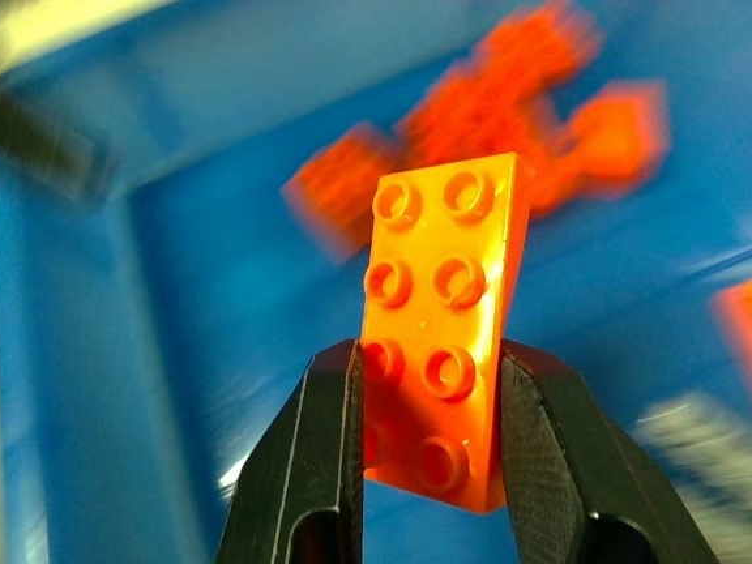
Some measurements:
Is the orange brick located at (451, 222) sitting left or right of the blue bin located at (230, 281) in the photo? Answer: right
Does the blue bin located at (230, 281) have to move farther from or closer to the camera to get to the orange brick located at (451, 222)? Answer: closer
